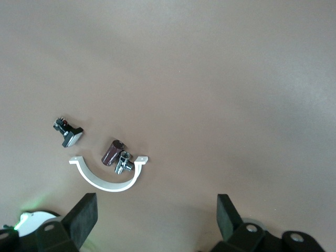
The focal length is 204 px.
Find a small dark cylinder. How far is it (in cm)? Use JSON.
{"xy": [112, 152], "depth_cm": 45.6}
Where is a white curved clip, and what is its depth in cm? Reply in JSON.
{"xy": [108, 180], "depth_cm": 52.6}
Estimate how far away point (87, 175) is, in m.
0.51
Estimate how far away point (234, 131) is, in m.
0.41
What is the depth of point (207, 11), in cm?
33.9
